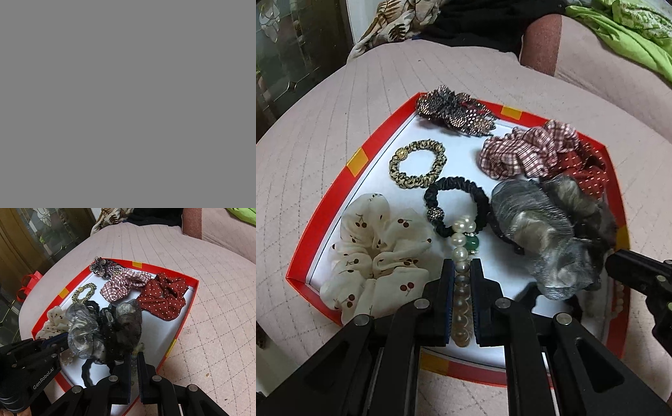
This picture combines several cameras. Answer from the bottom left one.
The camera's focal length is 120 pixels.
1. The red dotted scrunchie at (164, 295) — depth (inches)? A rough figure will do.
Approximately 7 inches
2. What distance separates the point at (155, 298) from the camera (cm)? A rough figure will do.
Approximately 18 centimeters
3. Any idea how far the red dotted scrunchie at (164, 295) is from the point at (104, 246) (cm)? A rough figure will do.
Approximately 39 centimeters
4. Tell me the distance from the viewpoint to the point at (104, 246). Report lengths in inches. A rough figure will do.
Approximately 17 inches
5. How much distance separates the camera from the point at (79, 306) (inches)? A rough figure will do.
Approximately 5 inches
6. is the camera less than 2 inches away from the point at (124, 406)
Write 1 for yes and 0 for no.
0
